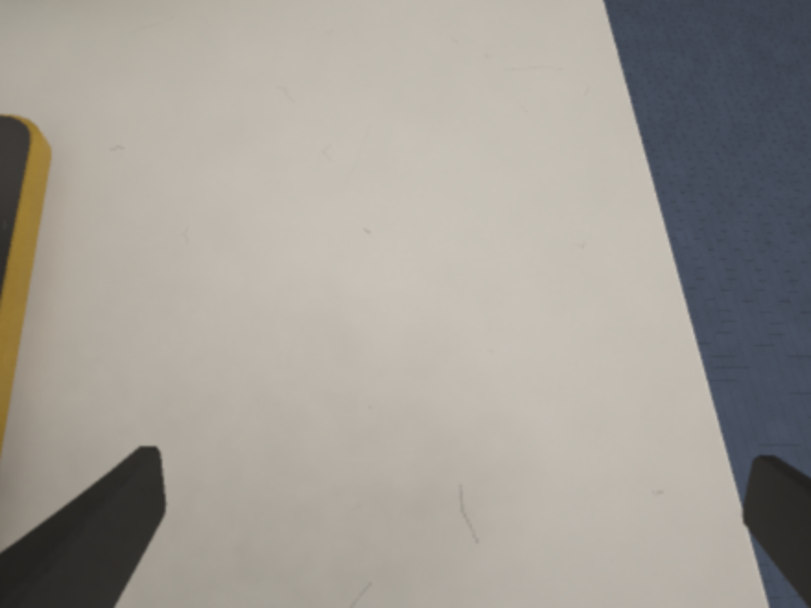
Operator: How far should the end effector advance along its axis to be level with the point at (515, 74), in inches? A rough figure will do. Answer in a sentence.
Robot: Counting only the direction the gripper points, the point at (515, 74) is ahead of the jaw tips by 4 in.
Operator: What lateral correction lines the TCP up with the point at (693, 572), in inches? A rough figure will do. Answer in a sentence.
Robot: Lining my fingers up with the point at (693, 572) takes a sideways move of 2 in right.
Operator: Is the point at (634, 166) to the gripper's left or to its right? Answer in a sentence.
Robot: In the photo, the point at (634, 166) is found to the right of the gripper.
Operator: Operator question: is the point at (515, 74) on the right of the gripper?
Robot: Yes.
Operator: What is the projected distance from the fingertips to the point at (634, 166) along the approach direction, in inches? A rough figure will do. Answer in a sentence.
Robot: The axial distance from the jaws to the point at (634, 166) is 4 in.
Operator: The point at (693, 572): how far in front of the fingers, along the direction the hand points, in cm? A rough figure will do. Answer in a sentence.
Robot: In the pointing direction, the distance still to close between the jaws and the point at (693, 572) is 2 cm.
